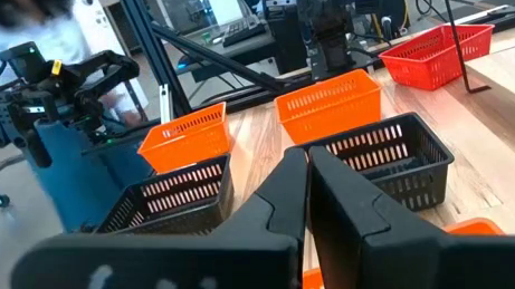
**Am I, at my fingertips, closer than 300 mm to the black basket at (x=172, y=200)? Reply YES or NO.**
NO.

